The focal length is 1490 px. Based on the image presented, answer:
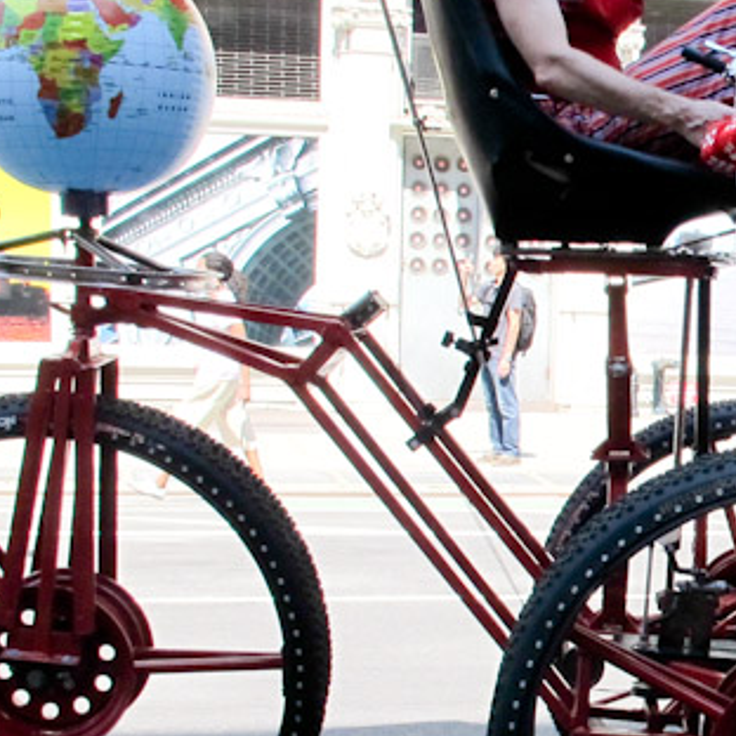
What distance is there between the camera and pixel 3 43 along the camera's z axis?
2.71 m

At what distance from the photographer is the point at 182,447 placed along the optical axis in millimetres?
2779

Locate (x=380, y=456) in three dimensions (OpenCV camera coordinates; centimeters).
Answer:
(3, 17, 282)

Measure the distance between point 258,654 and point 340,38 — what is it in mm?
12778

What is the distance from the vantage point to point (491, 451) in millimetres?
12455

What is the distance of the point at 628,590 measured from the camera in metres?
2.93

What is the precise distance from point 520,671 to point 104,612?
2.97ft

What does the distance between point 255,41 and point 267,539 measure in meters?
13.0

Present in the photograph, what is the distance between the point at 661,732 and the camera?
99.0 inches

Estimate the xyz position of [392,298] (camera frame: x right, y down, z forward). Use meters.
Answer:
(0.26, -0.71, 15.13)

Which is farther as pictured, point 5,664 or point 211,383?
point 211,383

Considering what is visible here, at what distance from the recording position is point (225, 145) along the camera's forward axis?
15037mm

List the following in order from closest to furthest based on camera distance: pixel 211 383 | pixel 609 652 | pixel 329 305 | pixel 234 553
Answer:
pixel 609 652, pixel 234 553, pixel 211 383, pixel 329 305

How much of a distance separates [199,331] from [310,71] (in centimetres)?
1291

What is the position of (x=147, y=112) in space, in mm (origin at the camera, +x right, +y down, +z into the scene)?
(-405, -472, 2759)

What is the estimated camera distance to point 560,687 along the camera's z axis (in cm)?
246

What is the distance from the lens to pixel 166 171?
2.92 metres

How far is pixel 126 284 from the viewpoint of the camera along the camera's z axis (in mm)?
2753

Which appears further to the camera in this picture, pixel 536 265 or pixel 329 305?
pixel 329 305

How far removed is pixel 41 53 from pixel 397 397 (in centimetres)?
92

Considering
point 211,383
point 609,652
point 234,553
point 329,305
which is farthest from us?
point 329,305

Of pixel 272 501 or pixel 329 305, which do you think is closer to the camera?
pixel 272 501

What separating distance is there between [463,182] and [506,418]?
4001 millimetres
